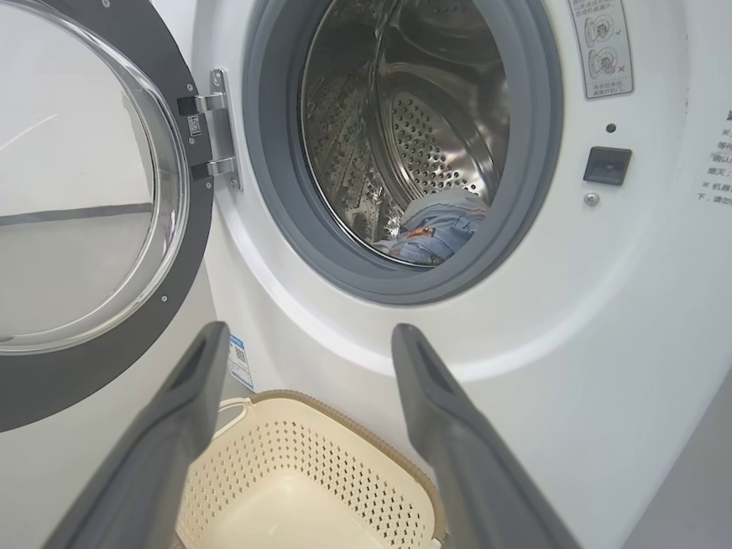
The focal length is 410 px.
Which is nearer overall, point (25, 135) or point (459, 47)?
point (25, 135)

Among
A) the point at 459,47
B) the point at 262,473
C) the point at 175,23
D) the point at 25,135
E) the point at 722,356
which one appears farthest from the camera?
the point at 459,47

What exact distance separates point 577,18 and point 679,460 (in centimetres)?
30.0

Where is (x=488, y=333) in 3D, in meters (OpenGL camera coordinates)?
(0.104, -0.052, -0.379)

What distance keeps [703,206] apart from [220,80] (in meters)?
0.457

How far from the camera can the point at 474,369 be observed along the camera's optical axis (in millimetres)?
390

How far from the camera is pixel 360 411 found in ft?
1.677

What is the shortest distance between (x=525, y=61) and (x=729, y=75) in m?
0.106

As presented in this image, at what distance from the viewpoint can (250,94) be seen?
454 millimetres

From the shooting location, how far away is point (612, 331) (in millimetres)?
300

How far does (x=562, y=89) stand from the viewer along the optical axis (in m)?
0.288

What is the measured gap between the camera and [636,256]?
0.279 meters

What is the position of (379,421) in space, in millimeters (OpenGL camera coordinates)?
(14, -177, -493)

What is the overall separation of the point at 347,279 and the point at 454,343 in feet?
0.455

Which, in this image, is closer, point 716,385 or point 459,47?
point 716,385

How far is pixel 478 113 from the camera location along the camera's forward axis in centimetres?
68.5

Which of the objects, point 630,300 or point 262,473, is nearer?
point 630,300

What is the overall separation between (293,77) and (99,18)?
208 millimetres

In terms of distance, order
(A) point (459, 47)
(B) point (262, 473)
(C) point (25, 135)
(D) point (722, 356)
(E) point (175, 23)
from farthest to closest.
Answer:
(A) point (459, 47)
(B) point (262, 473)
(E) point (175, 23)
(C) point (25, 135)
(D) point (722, 356)

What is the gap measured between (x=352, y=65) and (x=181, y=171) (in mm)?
381

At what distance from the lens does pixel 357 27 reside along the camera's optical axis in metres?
0.665

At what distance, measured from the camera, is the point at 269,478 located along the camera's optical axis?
1.882 ft

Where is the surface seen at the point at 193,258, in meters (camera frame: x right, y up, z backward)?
(-0.224, 0.022, -0.504)
